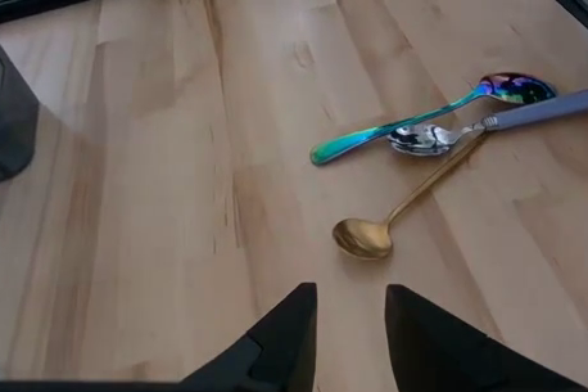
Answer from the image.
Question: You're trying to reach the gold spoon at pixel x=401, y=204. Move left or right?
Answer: Looks like right.

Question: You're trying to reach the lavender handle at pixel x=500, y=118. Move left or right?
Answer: Looks like right.

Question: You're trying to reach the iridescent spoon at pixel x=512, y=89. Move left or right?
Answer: Looks like right.

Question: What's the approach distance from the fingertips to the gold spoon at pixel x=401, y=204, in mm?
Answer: Estimated 185 mm.

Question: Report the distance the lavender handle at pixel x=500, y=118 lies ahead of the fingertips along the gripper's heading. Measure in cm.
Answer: About 22.5 cm, forward only.

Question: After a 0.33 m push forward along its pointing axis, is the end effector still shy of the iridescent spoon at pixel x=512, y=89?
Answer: No.

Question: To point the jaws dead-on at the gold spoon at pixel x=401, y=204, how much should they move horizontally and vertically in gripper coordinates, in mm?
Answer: The sideways and vertical offset from the gripper's axis to the gold spoon at pixel x=401, y=204 is 46 mm to the right and 24 mm down.

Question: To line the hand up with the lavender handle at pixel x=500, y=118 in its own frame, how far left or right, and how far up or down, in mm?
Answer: To line the gripper up with the lavender handle at pixel x=500, y=118 in its own frame, it should move 124 mm to the right and 32 mm up.

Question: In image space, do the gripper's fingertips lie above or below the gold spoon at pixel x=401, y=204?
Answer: The gripper's fingertips appear below the gold spoon at pixel x=401, y=204 in the image.

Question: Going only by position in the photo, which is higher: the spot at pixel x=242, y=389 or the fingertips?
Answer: The fingertips are higher in the photo.

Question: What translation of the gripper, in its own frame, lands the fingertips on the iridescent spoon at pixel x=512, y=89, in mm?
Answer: It's 139 mm to the right, 52 mm up and 245 mm forward.

